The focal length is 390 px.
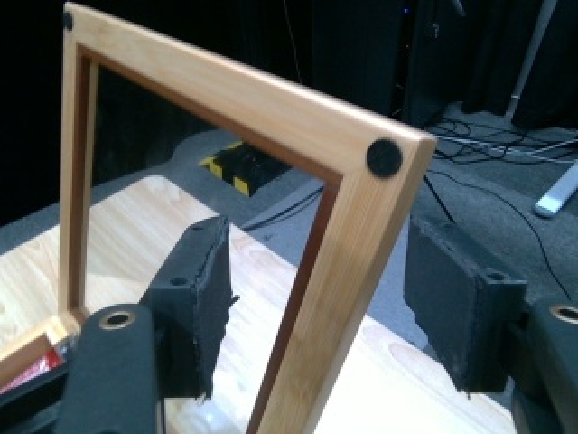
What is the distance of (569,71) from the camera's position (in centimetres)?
160.9

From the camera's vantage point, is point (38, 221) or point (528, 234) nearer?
point (528, 234)

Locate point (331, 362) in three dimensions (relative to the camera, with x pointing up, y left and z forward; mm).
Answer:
(-43, -12, 115)

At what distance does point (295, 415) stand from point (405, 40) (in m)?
1.433

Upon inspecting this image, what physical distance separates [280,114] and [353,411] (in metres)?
0.285

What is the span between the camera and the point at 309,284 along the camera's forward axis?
0.111 metres

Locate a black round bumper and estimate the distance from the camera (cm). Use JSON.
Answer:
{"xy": [385, 158], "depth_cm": 9.7}

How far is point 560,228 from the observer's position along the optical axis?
1338 millimetres

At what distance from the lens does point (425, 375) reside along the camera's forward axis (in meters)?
0.337

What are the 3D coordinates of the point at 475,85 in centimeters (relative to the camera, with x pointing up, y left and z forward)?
(62.2, -88.7, 186.0)

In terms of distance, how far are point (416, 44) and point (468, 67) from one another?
2.195ft

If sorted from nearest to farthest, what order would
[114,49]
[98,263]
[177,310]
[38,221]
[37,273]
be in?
1. [177,310]
2. [114,49]
3. [98,263]
4. [37,273]
5. [38,221]

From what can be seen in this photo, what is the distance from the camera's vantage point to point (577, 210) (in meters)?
1.397

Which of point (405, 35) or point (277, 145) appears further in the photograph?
point (405, 35)

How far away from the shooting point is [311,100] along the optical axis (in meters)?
0.118

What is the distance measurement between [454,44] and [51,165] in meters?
1.643

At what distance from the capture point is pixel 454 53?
1.619 meters

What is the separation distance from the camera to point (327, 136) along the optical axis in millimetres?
107
